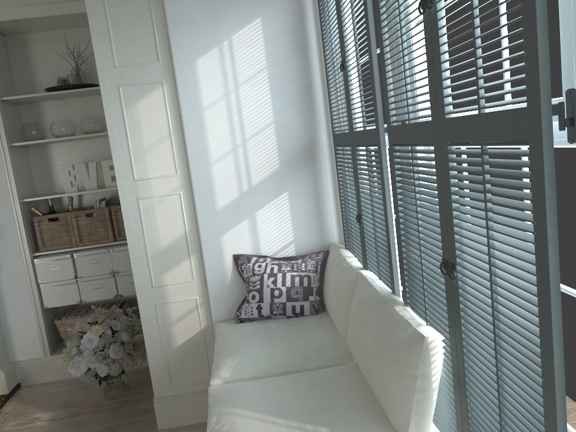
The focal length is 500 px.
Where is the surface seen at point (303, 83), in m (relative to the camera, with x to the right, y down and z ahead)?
(0.09, -0.72, 2.75)

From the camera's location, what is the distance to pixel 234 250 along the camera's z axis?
2.83m

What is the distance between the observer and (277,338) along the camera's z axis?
2.41 m

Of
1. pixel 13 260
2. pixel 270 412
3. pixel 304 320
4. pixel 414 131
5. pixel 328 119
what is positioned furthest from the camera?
pixel 13 260

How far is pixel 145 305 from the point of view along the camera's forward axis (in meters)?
2.86

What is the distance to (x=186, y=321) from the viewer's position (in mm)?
2900

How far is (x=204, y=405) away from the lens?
297 cm

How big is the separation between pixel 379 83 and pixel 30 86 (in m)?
3.19

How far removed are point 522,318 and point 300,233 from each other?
191 centimetres

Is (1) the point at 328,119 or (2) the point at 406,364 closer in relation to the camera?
(2) the point at 406,364

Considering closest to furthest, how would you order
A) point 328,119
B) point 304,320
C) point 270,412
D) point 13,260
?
point 270,412, point 304,320, point 328,119, point 13,260

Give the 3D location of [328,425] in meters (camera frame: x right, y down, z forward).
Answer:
(0.13, 0.68, 1.63)

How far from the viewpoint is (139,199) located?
9.11 ft

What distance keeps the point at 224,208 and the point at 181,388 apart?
1.10m

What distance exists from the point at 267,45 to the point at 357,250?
1.20 meters

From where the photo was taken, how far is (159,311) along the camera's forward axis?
9.44 feet

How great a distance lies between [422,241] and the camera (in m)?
1.52

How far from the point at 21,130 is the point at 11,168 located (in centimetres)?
29

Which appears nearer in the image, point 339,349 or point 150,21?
point 339,349

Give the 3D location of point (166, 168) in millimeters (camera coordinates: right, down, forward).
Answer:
(-671, -263, 2773)

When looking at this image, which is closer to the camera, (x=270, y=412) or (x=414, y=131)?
(x=414, y=131)

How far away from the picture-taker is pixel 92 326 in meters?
3.28

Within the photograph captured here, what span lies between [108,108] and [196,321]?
1.28 meters
